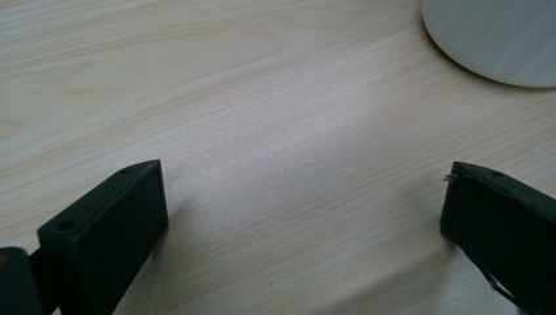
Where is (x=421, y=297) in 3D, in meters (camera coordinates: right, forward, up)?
(0.043, 0.085, -0.042)

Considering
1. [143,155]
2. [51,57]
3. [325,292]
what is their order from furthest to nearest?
1. [51,57]
2. [143,155]
3. [325,292]

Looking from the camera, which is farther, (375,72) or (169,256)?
(375,72)

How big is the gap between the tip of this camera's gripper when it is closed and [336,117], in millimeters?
28

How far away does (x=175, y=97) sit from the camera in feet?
0.393

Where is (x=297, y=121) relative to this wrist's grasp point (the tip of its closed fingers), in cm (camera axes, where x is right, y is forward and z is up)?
(-0.2, 0.1, 2.2)

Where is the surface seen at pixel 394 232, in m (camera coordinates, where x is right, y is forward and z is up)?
(0.038, 0.094, -0.025)

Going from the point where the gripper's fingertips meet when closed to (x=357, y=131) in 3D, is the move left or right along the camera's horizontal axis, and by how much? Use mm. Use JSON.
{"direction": "right", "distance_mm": 21}

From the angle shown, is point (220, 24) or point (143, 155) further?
point (220, 24)

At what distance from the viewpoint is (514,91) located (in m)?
0.121

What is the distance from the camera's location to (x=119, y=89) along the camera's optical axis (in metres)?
0.122

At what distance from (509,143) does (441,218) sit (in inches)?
1.81

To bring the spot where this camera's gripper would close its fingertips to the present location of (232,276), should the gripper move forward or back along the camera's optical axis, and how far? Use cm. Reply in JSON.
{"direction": "back", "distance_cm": 2.6}

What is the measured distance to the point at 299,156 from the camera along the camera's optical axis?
107mm

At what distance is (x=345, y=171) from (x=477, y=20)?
76 millimetres

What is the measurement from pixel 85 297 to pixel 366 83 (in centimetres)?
11.8

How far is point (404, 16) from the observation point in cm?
14.5

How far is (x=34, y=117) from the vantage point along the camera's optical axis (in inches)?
4.53

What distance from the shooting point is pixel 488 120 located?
0.115 m

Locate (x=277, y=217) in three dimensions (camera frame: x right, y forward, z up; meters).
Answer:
(0.000, 0.096, -0.020)

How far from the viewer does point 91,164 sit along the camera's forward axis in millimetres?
105

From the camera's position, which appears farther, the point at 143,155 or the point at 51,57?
the point at 51,57

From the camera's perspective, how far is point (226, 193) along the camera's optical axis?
0.100 meters

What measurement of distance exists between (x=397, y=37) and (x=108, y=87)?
0.136 meters

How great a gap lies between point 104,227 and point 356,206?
0.074m

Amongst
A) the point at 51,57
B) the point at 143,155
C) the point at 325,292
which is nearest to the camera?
the point at 325,292

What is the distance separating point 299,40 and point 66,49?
111 mm
